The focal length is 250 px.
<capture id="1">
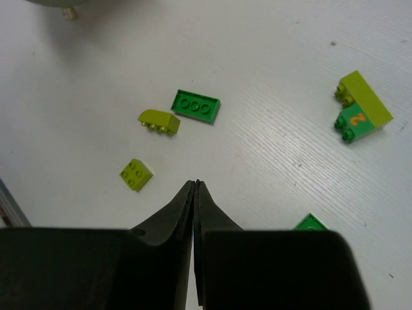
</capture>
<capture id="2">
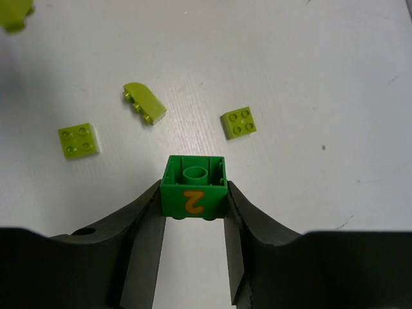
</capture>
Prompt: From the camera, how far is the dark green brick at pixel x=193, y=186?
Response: Around 11.8cm

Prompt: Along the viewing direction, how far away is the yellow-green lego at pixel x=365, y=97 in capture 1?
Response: Around 25.8cm

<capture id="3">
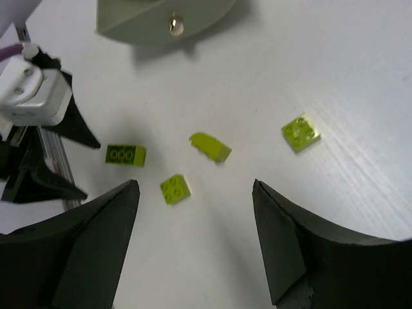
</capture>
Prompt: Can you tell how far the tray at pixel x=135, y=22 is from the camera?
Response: Around 32.8cm

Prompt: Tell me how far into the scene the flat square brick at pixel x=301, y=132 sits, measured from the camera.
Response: Around 28.2cm

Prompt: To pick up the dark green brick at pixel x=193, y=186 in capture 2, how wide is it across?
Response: Around 3.2cm

